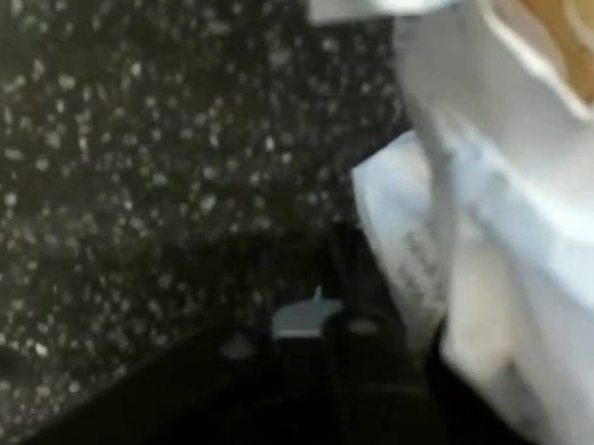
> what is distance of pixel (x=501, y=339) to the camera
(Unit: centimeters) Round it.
9
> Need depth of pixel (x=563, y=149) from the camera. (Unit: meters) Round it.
0.09
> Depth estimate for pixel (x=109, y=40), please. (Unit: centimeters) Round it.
15
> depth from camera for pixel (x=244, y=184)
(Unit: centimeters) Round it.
17
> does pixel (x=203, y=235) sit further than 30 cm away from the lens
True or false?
False
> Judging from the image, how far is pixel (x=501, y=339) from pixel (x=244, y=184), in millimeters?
80
